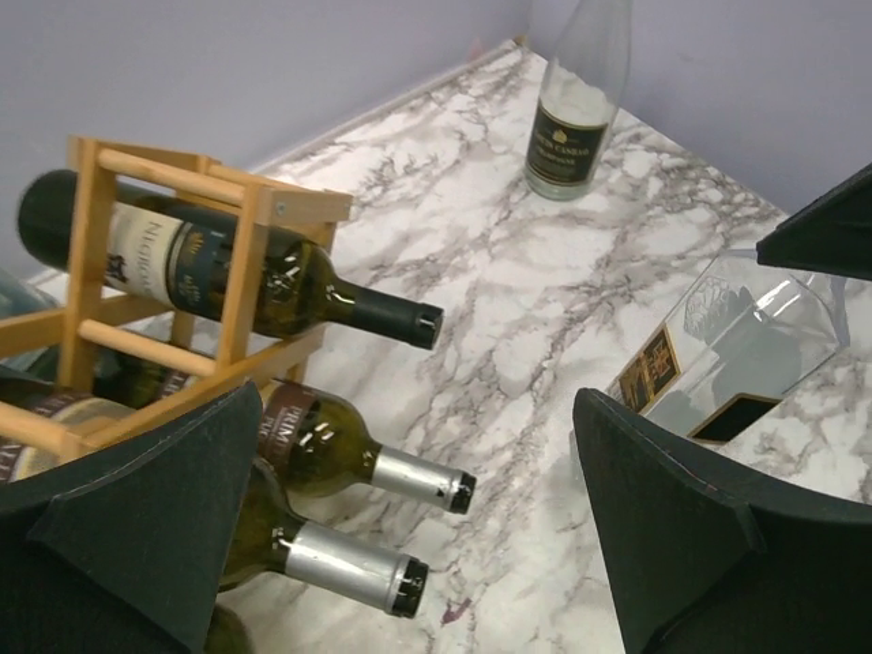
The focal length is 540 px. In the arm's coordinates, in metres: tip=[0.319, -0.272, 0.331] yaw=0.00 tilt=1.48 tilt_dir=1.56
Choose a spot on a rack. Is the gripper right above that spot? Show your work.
Rack: at (96, 259)
Going straight down, the gripper lands at: (413, 590)
Offset right in the picture: about -0.199 m
Offset up in the picture: about 0.153 m
Picture right, in the arm's axes = (cos(yaw), sin(yaw)) = (cos(0.00), sin(0.00)) = (1.000, 0.000)
Picture up, in the arm's axes = (-sin(yaw), cos(yaw)) = (0.000, 1.000)
Move = offset right * picture right + offset up * picture up = -0.199 * (1.000, 0.000) + 0.153 * (0.000, 1.000) = (-0.199, 0.153) m
Goal = tip + move = (0.319, -0.272) + (-0.199, 0.153) = (0.120, -0.119) m
Distance to move = sqrt((-0.199)^2 + 0.153^2) = 0.251 m
Lined up (within 0.02 m)? 0.251 >= 0.02, so no
